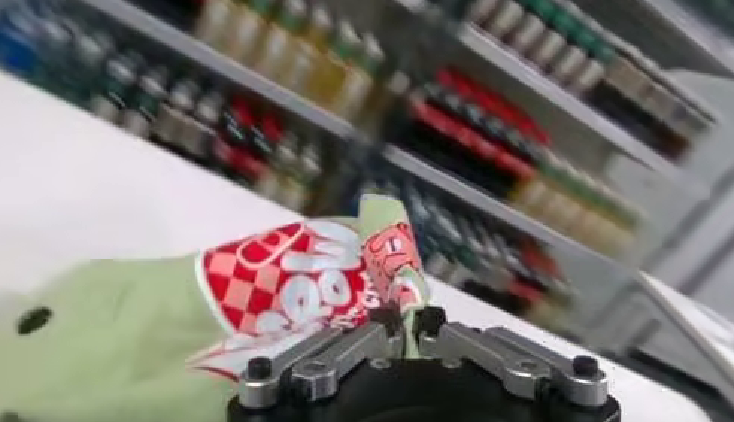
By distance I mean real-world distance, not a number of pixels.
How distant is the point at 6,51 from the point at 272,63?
0.576 m

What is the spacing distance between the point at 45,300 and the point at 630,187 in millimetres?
1758

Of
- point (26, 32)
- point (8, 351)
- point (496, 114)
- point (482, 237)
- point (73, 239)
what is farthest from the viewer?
point (482, 237)

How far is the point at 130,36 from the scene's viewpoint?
130.9cm

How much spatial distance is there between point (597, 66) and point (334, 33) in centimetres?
72.2

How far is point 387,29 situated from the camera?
134.8 cm

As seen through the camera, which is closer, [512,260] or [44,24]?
[44,24]

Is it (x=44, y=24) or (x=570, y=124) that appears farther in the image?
(x=570, y=124)

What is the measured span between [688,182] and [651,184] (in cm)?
13.2

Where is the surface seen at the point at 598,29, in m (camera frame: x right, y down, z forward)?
(0.625, -0.489, 1.278)

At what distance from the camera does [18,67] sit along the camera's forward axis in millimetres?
1103

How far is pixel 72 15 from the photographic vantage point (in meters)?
1.211

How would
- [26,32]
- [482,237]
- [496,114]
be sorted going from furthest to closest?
[482,237] > [496,114] > [26,32]

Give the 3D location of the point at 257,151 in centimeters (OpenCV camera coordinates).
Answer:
(-28.6, -15.6, 128.6)

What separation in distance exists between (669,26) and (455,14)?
75.5 centimetres

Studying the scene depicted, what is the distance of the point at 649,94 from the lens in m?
1.369

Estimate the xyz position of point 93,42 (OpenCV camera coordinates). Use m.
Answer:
(-0.653, -0.401, 1.163)

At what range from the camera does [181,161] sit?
535 millimetres

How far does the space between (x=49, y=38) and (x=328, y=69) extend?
2.051 ft

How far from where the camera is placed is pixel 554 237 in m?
1.478

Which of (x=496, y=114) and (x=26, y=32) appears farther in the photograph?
(x=496, y=114)

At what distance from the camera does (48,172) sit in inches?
16.46

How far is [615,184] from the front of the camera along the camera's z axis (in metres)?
1.726
